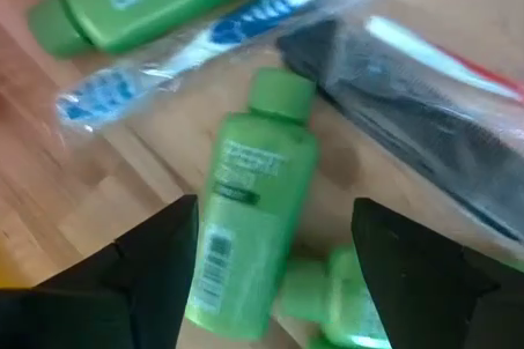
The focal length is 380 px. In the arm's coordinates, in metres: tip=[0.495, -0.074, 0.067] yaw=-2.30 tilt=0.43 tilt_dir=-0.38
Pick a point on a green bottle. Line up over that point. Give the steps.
Green bottle: pixel (251, 205)
Where the gripper would land: (280, 217)
Error right in the image ≈ -0.009 m
Error up in the image ≈ 0.004 m
Image right, in the arm's axes = (cos(yaw), sin(yaw)) = (cos(-2.30), sin(-2.30)) = (-0.666, -0.746)
Image up, in the arm's axes = (-sin(yaw), cos(yaw)) = (0.746, -0.666)
Move = error right · image right + error up · image up = -0.009 · (-0.666, -0.746) + 0.004 · (0.746, -0.666) = (0.009, 0.004) m
Target = tip + move = (0.495, -0.074) + (0.009, 0.004) = (0.504, -0.070) m
Length of the move = √(0.009² + 0.004²) = 0.010 m
Lined up before the move (within 0.02 m)? 0.010 < 0.02, so yes
